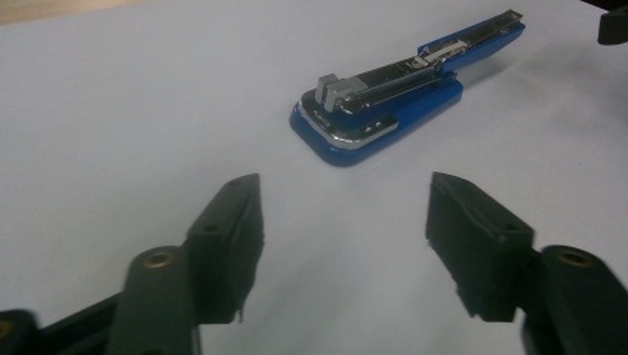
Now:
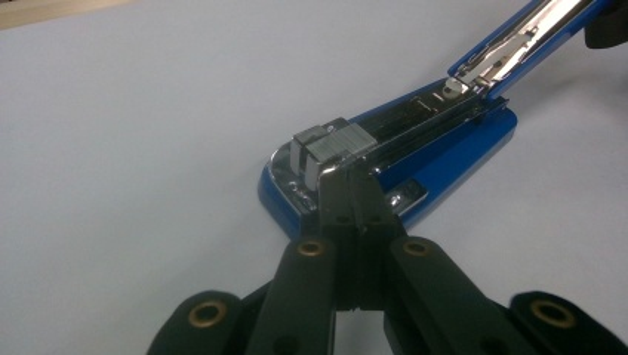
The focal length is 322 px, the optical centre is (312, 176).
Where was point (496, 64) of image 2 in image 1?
[448, 53]
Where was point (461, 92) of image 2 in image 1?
[424, 65]
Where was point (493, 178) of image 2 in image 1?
[443, 124]
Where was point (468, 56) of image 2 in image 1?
[430, 44]
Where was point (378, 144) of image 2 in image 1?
[368, 88]
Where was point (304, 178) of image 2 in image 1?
[324, 105]
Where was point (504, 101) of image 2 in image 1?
[454, 74]
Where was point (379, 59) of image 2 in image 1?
[369, 46]
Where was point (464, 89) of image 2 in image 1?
[426, 63]
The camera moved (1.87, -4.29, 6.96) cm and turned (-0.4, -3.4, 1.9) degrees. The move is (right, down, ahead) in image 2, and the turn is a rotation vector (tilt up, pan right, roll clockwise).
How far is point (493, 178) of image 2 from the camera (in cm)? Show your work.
In image 1: (443, 124)
Lens distortion: small
Corrected for the turn = (443, 124) rotated by (0.4, 3.4, -1.9) degrees = (464, 116)
Parallax in y = 116 - 178 = -62 px
Pixels from centre = 116 - 176 = -60 px
Depth = (focal length × move down - pixels from centre × move ahead) / parallax = (322 × (-4.29) - (-60) × 6.96) / (-62) = (-1381.38 - (-417.6)) / (-62) = -963.78 / (-62) = 15.5 cm
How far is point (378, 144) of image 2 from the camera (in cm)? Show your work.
In image 1: (368, 88)
Lens distortion: small
Corrected for the turn = (368, 88) rotated by (0.4, 3.4, -1.9) degrees = (385, 82)
Parallax in y = 82 - 144 = -62 px
Pixels from centre = 82 - 176 = -94 px
Depth = (focal length × move down - pixels from centre × move ahead) / parallax = (322 × (-4.29) - (-94) × 6.96) / (-62) = (-1381.38 - (-654.24)) / (-62) = -727.14 / (-62) = 11.7 cm
